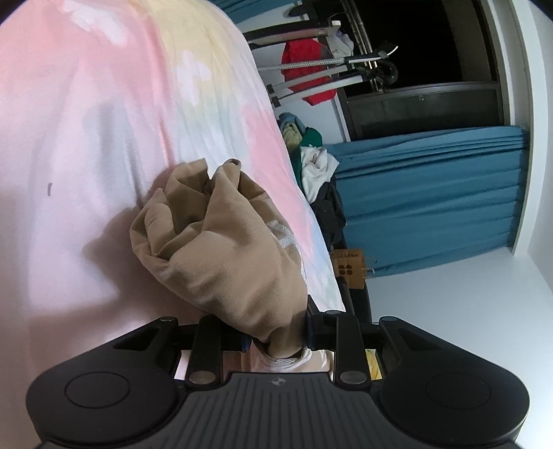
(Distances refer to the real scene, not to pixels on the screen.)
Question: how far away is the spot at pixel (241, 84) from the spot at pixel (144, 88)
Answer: 0.252 m

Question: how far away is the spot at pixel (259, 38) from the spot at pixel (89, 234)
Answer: 0.930 m

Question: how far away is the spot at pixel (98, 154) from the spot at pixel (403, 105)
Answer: 1.955 m

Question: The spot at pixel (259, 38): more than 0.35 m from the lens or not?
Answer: yes

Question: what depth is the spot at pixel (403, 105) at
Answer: 1.521 m

